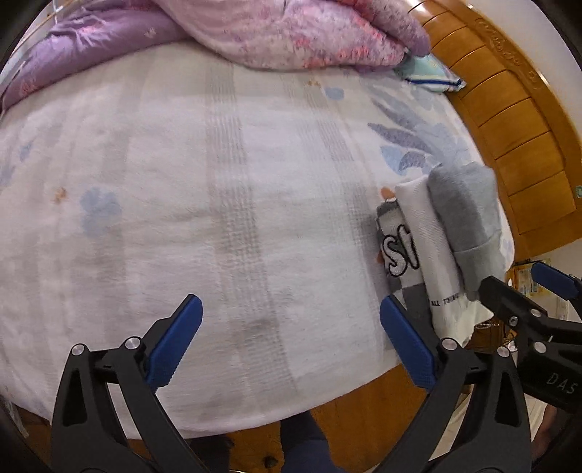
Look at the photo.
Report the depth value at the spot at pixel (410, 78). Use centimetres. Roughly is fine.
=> Around 66 cm.
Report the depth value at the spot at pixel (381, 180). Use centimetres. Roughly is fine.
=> Around 44 cm.
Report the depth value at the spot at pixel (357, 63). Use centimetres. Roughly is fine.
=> Around 52 cm.
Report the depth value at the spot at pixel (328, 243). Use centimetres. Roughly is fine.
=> Around 37 cm.
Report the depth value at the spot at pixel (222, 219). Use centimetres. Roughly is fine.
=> Around 32 cm.
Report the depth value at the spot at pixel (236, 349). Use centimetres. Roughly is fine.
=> Around 28 cm.
